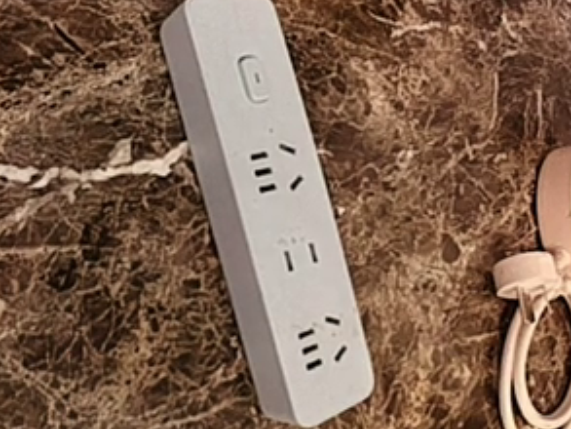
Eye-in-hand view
### Pick the farther one: the surface at (458,116) or the surface at (151,334).
The surface at (458,116).

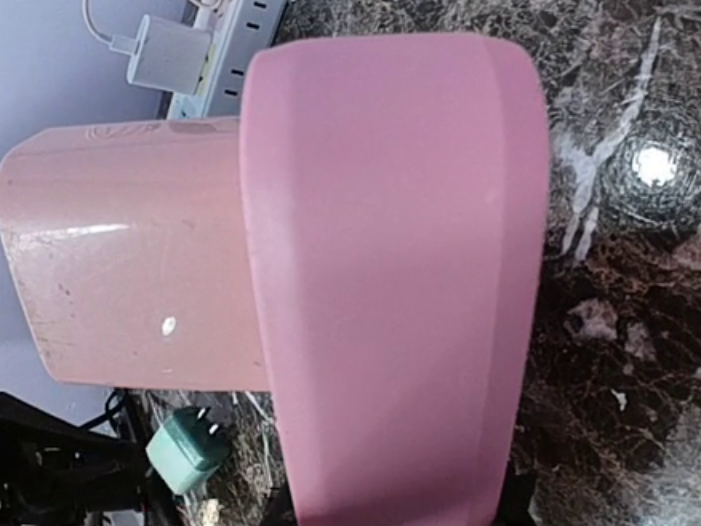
### Pick the farther one: the surface at (621,47) or the surface at (120,61).
The surface at (120,61).

